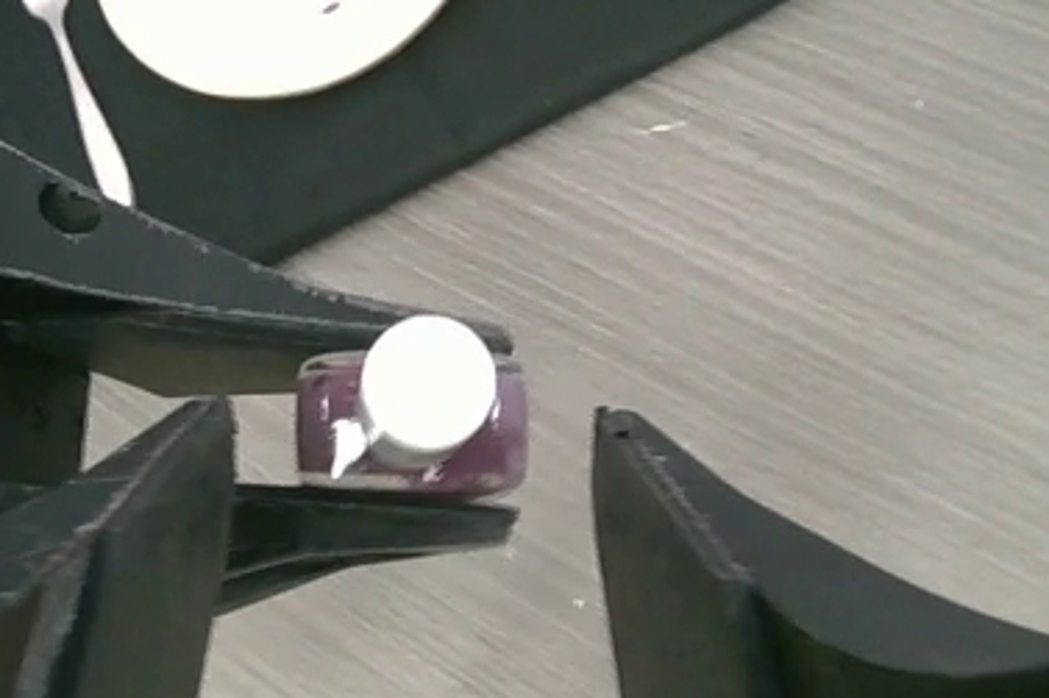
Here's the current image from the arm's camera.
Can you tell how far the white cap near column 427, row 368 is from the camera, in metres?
0.122 metres.

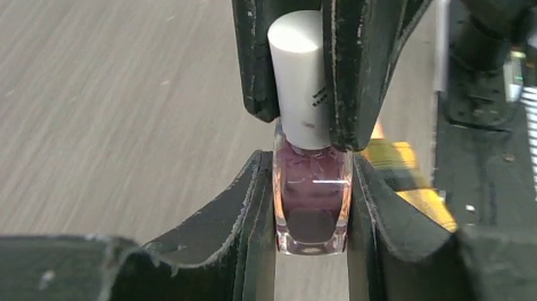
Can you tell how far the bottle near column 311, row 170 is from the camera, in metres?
0.108 metres.

